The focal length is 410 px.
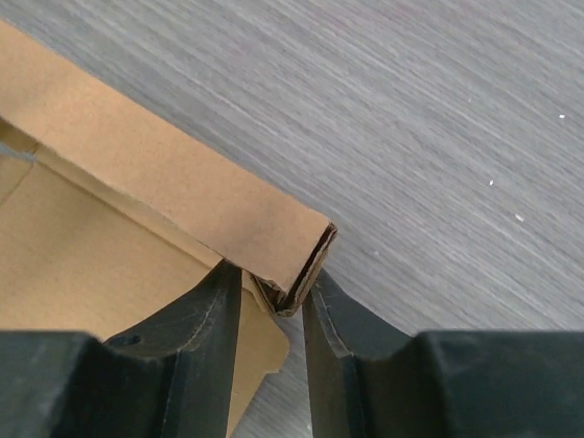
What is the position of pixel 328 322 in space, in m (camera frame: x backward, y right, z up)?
(-0.088, 0.008, -0.022)

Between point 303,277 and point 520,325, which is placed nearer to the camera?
point 303,277

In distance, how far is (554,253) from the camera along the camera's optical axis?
200 millimetres

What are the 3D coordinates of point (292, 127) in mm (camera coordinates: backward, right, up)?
(-205, 0, 46)

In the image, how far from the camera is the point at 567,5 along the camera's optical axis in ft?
0.78

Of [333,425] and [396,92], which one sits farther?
[396,92]

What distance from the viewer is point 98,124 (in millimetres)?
103

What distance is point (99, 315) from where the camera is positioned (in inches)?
6.80

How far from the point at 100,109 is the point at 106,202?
0.294ft

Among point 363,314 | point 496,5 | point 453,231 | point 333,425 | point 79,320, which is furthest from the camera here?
point 496,5

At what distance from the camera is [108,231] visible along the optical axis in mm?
182

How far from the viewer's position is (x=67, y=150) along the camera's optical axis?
99mm

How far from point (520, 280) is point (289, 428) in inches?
4.96

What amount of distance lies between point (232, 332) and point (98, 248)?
0.09m

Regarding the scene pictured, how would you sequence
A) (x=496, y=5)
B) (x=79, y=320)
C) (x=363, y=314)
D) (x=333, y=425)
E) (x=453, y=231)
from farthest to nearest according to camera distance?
(x=496, y=5) > (x=453, y=231) > (x=79, y=320) > (x=363, y=314) > (x=333, y=425)

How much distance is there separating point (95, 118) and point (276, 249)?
58mm

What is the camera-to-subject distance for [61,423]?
0.03m

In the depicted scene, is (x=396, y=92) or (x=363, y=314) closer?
(x=363, y=314)

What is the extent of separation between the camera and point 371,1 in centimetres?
22.7

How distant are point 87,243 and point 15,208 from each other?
0.04 metres

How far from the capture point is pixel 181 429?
0.06 m

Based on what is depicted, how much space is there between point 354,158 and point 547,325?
0.12 m

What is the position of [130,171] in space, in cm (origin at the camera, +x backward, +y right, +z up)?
(-10.0, -4.0, 1.2)
